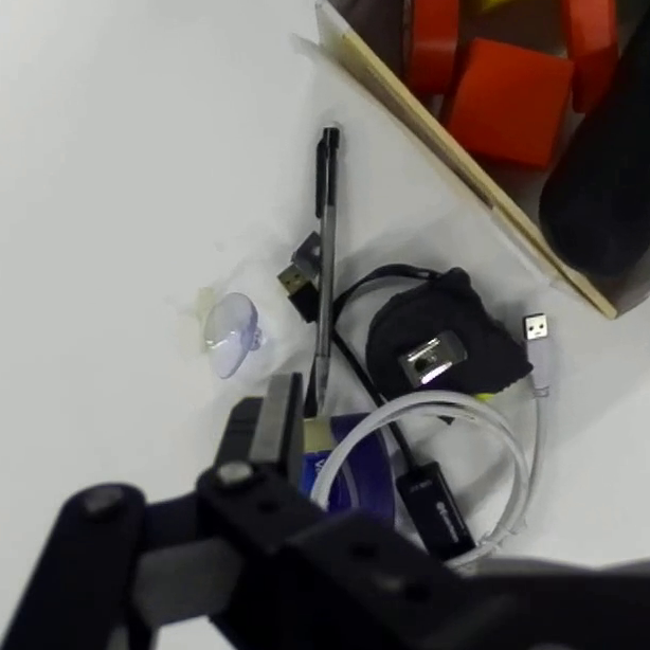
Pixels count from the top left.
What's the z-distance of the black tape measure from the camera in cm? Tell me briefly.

Around 36.7 cm.

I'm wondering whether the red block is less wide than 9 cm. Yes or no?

Yes.

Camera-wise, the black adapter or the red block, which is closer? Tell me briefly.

That's the red block.

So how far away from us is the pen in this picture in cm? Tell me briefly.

Somewhere near 38.0 cm.

